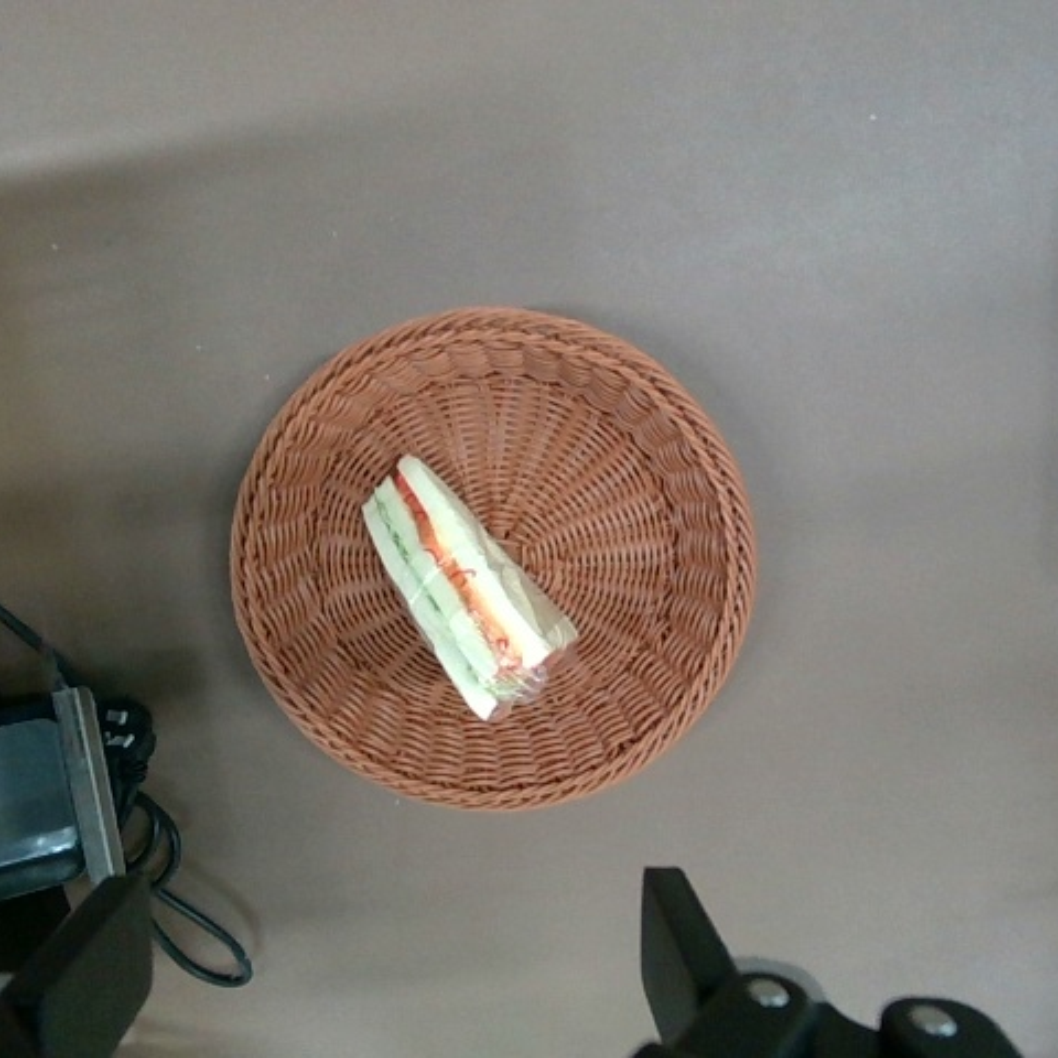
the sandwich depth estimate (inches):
17.4
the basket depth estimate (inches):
20.5
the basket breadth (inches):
11.5
